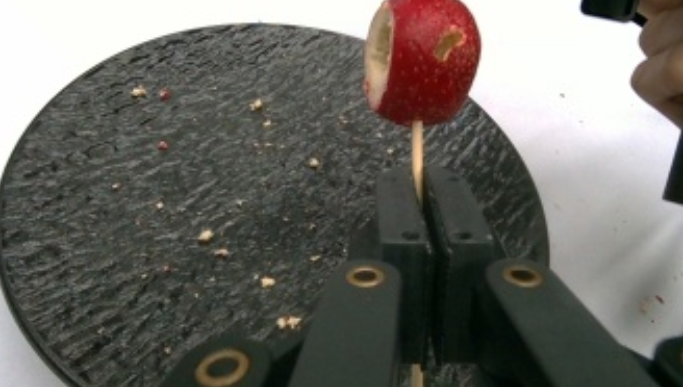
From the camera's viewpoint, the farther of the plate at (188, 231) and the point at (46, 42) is the point at (46, 42).
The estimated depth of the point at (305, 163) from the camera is 20.6 centimeters.
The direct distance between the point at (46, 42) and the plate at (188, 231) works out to 14.8 centimeters.
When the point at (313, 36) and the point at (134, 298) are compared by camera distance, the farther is the point at (313, 36).
